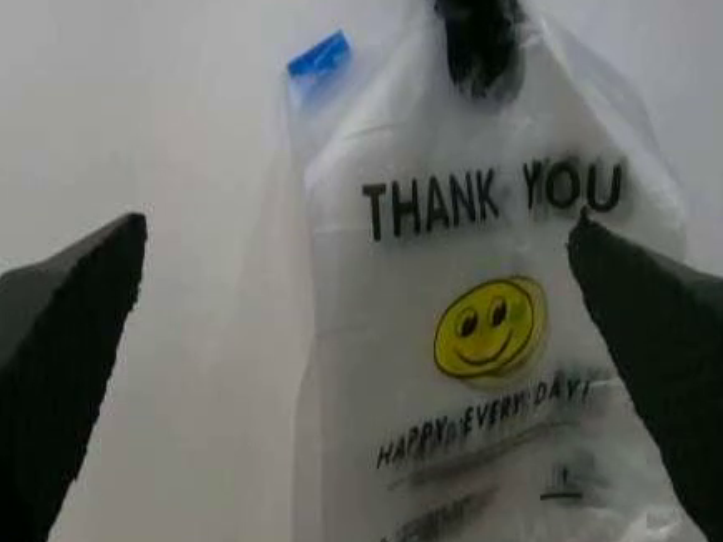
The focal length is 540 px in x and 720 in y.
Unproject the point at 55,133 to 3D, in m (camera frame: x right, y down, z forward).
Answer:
(-0.221, -0.074, 0.366)

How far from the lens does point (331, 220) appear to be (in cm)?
35.7

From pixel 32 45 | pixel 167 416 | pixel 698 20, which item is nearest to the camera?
pixel 32 45

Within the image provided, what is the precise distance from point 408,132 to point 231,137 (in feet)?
0.441

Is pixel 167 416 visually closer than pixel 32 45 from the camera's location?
No

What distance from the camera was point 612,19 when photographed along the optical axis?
1.635 feet

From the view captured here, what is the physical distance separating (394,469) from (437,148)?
0.613 ft

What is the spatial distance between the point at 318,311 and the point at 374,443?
9.7 centimetres

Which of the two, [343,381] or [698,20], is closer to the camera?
[343,381]

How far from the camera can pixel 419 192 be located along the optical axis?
40.9 cm

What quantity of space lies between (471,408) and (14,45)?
401mm

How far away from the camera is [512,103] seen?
0.446m

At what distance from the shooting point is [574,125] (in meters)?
0.446

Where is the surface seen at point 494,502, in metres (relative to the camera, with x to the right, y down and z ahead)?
(0.113, 0.149, 0.485)

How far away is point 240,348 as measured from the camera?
1.431ft

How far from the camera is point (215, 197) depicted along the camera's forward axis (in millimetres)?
410

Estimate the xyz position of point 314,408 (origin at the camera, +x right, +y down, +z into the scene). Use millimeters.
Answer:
(-33, 70, 374)

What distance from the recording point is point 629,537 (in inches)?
20.16

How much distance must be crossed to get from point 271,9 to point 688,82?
40.5cm

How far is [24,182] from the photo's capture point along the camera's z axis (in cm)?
36.4

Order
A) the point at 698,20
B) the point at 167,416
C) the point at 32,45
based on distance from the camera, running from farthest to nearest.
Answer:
the point at 698,20 → the point at 167,416 → the point at 32,45

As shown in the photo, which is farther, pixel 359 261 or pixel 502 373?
pixel 502 373

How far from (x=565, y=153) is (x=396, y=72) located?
16.0cm
